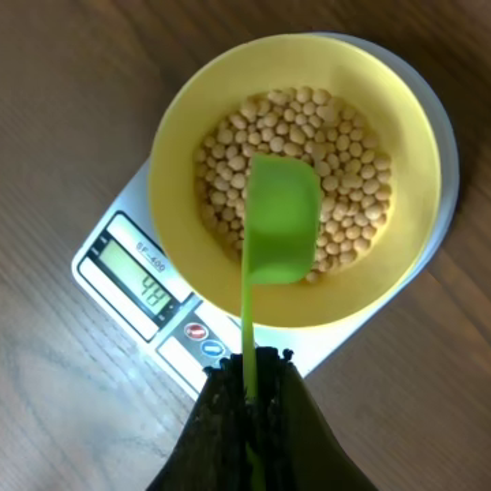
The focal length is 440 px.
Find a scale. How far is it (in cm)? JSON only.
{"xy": [182, 329], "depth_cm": 27.1}
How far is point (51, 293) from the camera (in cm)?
31.1
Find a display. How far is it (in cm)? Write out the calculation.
Location: (137, 280)
Edge pixels: (104, 250), (163, 307)
Size in the image = √((163 − 104)² + (307 − 250)²) = 82 px
Actual size ≈ 5.1 cm
Depth = focal length × actual size ÷ size in the image = 440 × 5.1 ÷ 82 = 27.4 cm
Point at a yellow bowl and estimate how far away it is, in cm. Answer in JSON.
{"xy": [291, 60], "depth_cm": 18.7}
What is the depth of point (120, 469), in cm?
31.7
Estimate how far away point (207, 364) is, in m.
0.269
